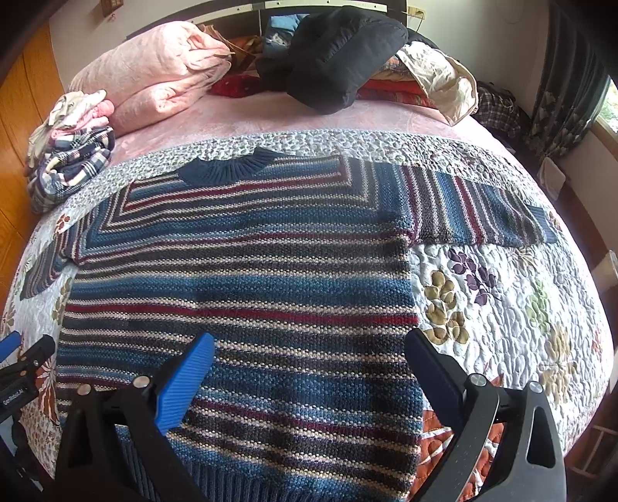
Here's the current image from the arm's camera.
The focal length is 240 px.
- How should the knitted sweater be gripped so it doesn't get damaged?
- Gently, without snagging or stretching the knit.
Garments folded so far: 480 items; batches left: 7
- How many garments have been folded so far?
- 480 items
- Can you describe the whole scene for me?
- A striped knitted sweater is spread out on a bed covered with a floral quilt. Folded pink bedding, a plaid cloth and a pile of dark and light fabric items sit toward the back of the bed. Black gripper parts, some with blue pads, reach in from the bottom of the view, and a dark curtain hangs at the right.
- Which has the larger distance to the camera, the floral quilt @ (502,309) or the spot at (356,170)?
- That would be the spot at (356,170).
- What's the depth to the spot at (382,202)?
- The camera is 12.3 inches from the spot at (382,202).
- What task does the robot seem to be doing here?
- It seems to be getting ready to fold a striped sweater laid out on a bed.
